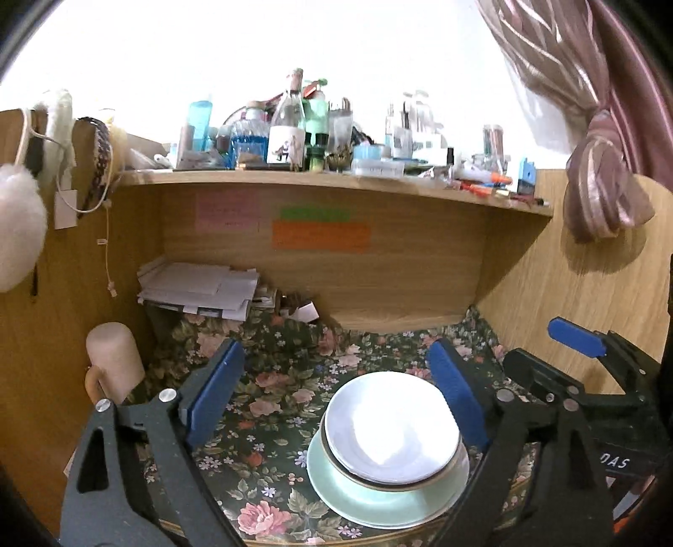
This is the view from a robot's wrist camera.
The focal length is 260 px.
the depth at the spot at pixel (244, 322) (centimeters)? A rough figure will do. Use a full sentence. The spot at pixel (244, 322) has a depth from the camera of 42 cm.
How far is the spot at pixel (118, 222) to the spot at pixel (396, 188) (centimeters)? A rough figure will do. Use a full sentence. The vector from the spot at pixel (118, 222) to the spot at pixel (396, 188) has a length of 44 cm.
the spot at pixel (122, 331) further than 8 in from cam yes
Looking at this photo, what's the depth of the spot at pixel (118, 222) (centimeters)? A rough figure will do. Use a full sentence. From where the picture was taken, the spot at pixel (118, 222) is about 31 cm away.
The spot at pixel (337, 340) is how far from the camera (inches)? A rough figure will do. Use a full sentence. The spot at pixel (337, 340) is at a depth of 21 in.
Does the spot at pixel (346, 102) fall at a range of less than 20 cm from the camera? no
